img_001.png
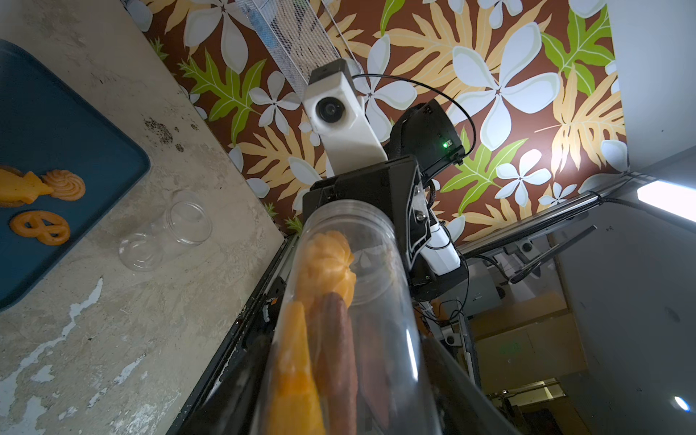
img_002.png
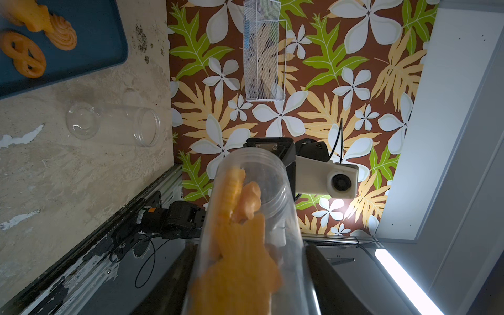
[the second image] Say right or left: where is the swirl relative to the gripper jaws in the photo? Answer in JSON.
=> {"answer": "left"}
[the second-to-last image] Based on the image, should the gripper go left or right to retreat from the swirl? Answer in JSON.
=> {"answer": "right"}
